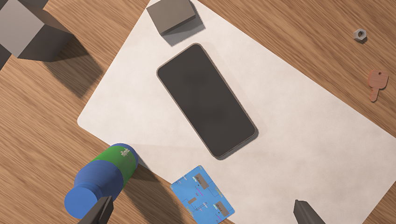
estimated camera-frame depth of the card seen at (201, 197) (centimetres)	36.9
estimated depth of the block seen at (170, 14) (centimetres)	32.0
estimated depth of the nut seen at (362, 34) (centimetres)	34.2
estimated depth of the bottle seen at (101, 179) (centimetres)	25.8
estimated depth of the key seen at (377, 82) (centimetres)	34.9
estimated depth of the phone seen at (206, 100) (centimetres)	34.5
